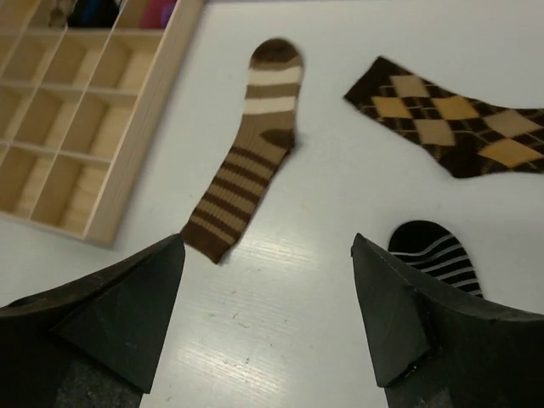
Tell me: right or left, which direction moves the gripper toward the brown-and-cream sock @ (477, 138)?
right
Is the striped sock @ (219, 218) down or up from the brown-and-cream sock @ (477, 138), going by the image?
down
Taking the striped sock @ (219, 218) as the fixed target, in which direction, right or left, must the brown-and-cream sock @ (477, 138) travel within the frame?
left
